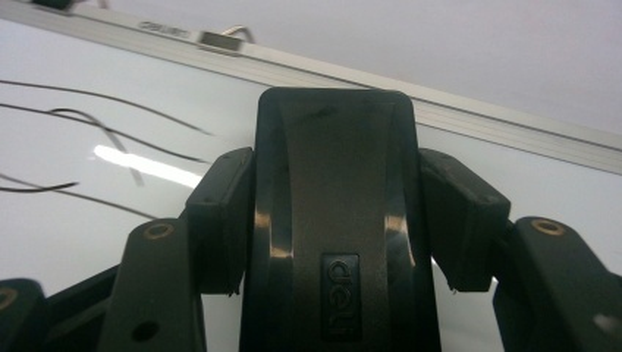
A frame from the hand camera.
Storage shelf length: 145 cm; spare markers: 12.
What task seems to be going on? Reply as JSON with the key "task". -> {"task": "wiping marks off a whiteboard"}
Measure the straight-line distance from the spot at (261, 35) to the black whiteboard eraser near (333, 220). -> roughly 4.4 inches
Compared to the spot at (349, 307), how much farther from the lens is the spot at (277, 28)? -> roughly 3.3 inches
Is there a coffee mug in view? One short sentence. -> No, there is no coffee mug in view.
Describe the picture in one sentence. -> A black gripper holds a dark eraser in front of a whiteboard with several thin dark lines on it.
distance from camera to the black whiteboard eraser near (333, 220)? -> roughly 3.2 inches
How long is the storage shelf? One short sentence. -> The storage shelf is 145 cm long.
